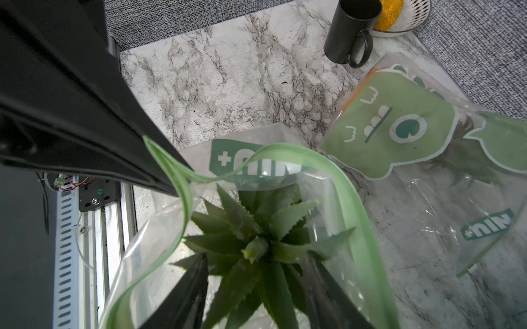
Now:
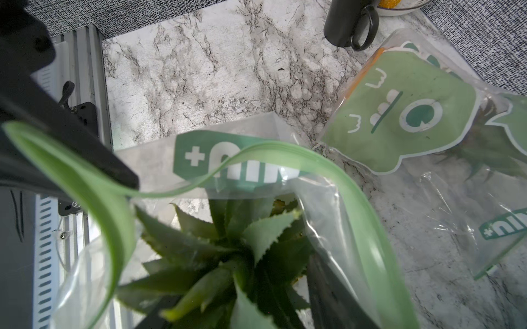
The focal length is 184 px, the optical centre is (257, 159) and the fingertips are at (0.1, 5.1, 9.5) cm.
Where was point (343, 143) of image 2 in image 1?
[340, 151]
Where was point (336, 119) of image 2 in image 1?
[334, 129]
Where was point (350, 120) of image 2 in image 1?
[346, 131]
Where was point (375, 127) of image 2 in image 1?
[368, 137]
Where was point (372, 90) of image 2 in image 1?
[365, 105]
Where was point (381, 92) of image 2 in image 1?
[374, 107]
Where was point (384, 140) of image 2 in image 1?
[376, 149]
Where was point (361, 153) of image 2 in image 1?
[356, 160]
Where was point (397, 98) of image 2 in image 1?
[387, 112]
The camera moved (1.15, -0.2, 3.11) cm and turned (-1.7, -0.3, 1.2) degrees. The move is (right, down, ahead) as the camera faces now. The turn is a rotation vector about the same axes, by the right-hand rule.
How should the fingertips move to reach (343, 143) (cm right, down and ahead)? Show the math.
Match in image 1: (340, 151)
Lens distortion: small
With the camera's turn undone = (340, 151) rotated by (1.7, 0.3, -1.2) degrees = (341, 144)
Parallax in x = 341 - 343 = -2 px, too small to triangulate
Depth by eye ≈ 27.2 cm
Right of the camera ≈ 12.8 cm
Down from the camera ≈ -2.2 cm
Offset = (right, down, depth) - fingertips = (12.8, -2.2, 27.2) - (0.1, 5.1, 9.5) = (12.7, -7.3, 17.7) cm
Would the fingertips close on that exact spot? no
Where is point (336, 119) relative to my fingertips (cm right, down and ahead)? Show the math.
Match in image 1: (334, 129)
Lens distortion: small
With the camera's turn undone = (334, 129) rotated by (1.7, 0.3, -1.2) degrees = (335, 122)
Parallax in y = 122 - 119 = 3 px, too small to triangulate
Depth by eye ≈ 27.1 cm
Right of the camera ≈ 11.6 cm
Down from the camera ≈ -5.6 cm
Offset = (right, down, depth) - fingertips = (11.6, -5.6, 27.1) - (0.1, 5.1, 9.5) = (11.5, -10.7, 17.6) cm
Would the fingertips close on that exact spot? no
